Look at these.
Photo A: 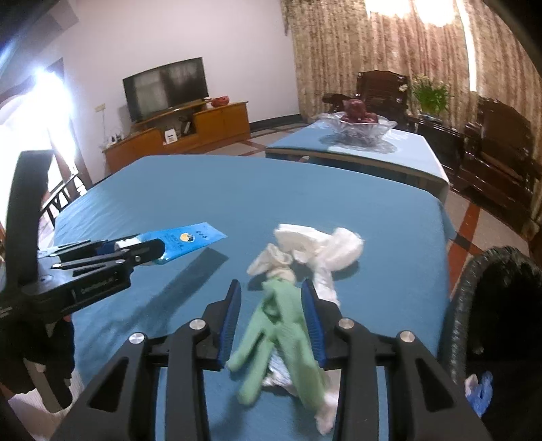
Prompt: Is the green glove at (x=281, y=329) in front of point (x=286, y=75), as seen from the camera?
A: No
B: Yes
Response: B

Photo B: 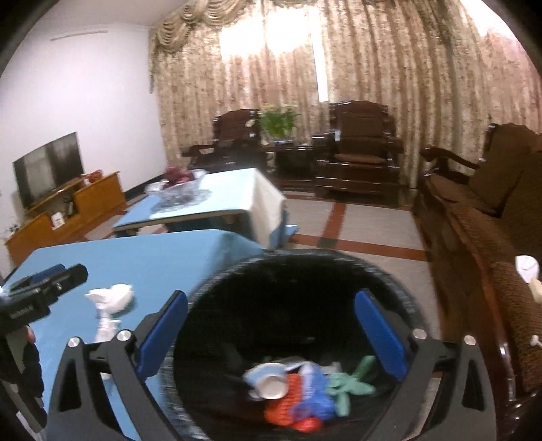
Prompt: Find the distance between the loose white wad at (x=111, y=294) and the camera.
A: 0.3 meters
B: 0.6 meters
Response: A

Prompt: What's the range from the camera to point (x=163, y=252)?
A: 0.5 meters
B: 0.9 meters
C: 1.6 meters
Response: A

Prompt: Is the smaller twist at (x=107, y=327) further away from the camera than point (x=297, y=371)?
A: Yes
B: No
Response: B

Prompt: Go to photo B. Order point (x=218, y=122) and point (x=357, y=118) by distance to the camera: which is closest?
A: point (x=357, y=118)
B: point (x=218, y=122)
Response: A

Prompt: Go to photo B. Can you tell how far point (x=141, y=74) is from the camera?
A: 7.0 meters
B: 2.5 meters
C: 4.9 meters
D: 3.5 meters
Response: B

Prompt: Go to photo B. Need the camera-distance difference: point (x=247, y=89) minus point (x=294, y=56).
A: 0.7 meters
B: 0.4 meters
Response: B

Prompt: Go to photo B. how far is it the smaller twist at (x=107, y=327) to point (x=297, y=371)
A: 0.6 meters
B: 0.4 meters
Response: B

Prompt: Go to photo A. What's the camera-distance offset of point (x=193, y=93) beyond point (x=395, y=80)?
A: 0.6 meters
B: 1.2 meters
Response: A

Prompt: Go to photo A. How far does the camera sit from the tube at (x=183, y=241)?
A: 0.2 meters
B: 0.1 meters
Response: A

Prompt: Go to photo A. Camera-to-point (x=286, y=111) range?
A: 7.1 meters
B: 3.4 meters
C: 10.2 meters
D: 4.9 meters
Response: B

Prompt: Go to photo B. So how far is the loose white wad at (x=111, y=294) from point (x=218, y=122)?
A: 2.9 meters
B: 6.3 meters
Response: A

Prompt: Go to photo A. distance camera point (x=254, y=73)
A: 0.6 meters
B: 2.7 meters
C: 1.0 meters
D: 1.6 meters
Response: B

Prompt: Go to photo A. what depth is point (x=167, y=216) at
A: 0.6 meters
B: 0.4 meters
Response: B

